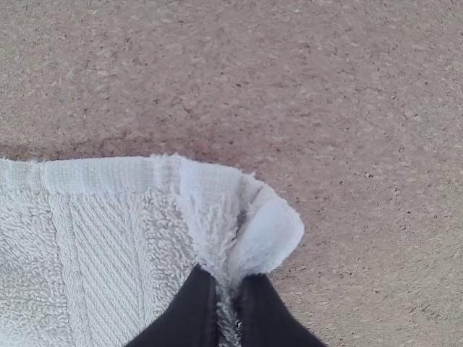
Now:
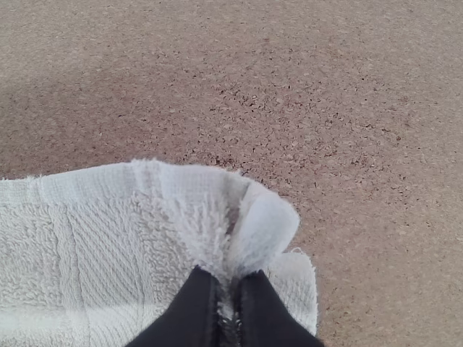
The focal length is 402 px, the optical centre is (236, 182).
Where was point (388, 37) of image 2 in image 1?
out of view
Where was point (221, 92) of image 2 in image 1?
[410, 310]
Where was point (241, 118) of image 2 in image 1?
[423, 331]
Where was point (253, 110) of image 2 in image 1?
[436, 321]
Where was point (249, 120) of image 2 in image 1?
[430, 332]
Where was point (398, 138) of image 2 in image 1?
out of view
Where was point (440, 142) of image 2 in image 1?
out of view
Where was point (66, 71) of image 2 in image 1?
hidden
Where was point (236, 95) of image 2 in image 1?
[423, 311]
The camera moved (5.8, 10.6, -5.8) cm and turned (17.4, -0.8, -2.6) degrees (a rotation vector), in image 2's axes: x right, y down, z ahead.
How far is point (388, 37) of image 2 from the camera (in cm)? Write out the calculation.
Same point in image 1: out of view, so can't triangulate
Estimated depth ~ 14.9 cm
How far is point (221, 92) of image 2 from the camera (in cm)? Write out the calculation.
Same point in image 1: (410, 310)
Lens distortion: too large to triangulate
Estimated depth ~ 14.7 cm
